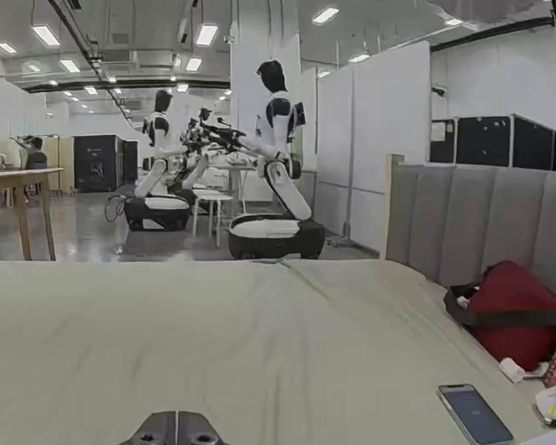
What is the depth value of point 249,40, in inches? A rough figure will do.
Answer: 232 in
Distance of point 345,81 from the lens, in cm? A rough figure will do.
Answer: 364 cm
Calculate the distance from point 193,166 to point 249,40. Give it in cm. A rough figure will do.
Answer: 253 cm
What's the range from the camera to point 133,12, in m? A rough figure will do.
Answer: 7.40 m
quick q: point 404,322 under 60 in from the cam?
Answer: yes
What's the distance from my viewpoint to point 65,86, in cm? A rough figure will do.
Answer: 683 cm
